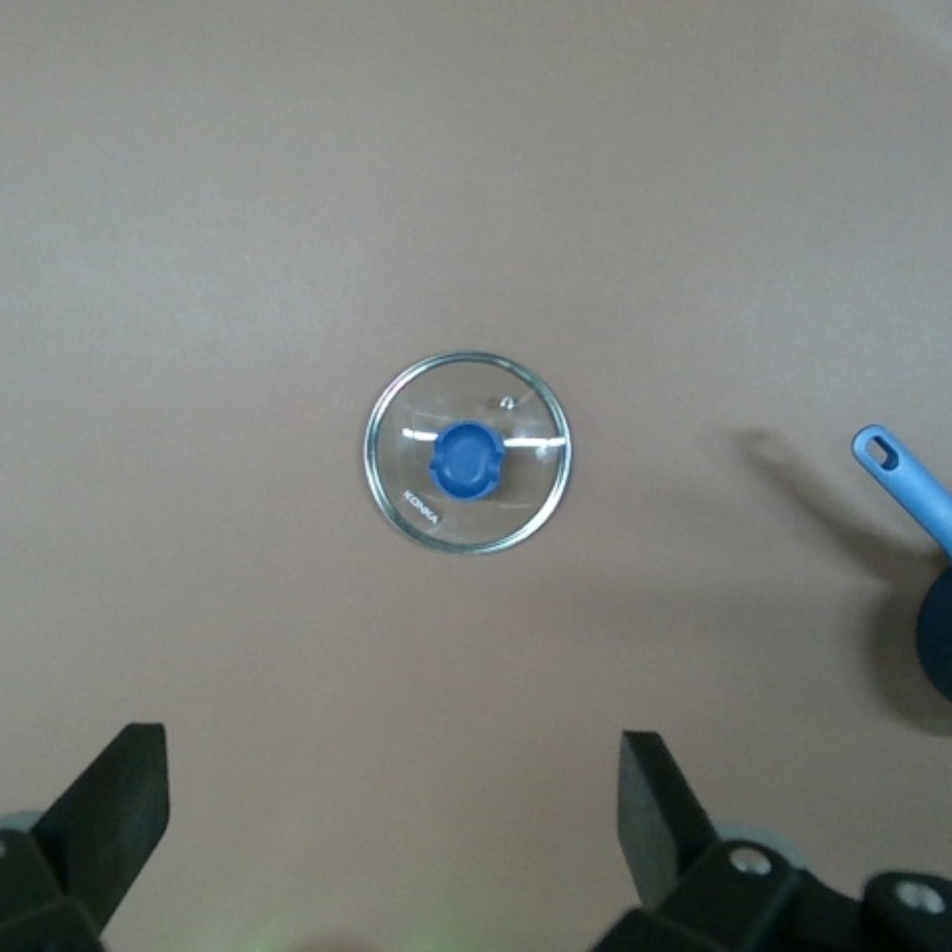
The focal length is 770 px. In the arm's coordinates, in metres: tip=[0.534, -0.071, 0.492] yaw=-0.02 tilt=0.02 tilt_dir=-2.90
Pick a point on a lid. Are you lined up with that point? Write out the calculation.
Lid: at (469, 447)
Where the gripper would land: (444, 502)
Offset right in the picture ≈ 0.021 m
Offset up in the picture ≈ 0.050 m
Picture right, in the arm's axes = (cos(yaw), sin(yaw)) = (cos(-0.02), sin(-0.02)) = (1.000, -0.020)
Picture up, in the arm's axes = (-sin(yaw), cos(yaw)) = (0.020, 1.000)
Move = offset right · picture right + offset up · picture up = 0.021 · (1.000, -0.020) + 0.050 · (0.020, 1.000) = (0.022, 0.050) m
Goal = tip + move = (0.534, -0.071) + (0.022, 0.050) = (0.556, -0.021) m
Distance to move = √(0.022² + 0.050²) = 0.055 m
Lined up (within 0.02 m)? 0.055 ≥ 0.02, so no
